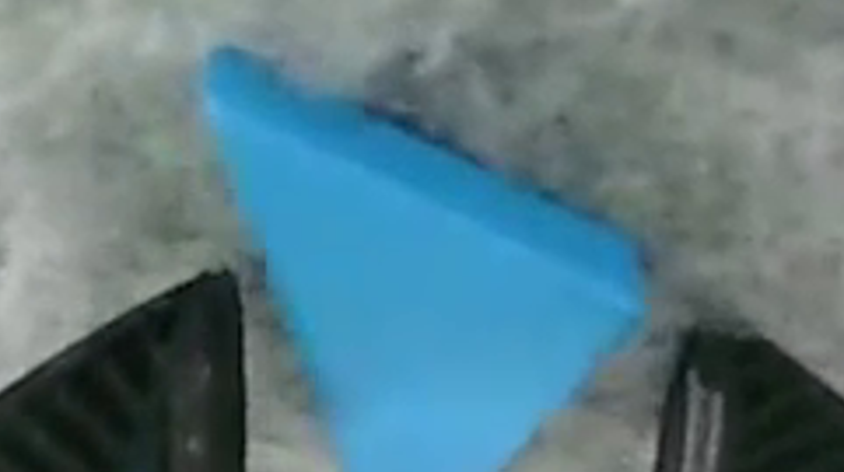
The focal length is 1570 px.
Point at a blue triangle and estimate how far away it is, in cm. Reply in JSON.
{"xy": [425, 295], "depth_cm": 11.1}
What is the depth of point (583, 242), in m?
0.111
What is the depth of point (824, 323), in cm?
11.7
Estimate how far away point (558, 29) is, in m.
0.106
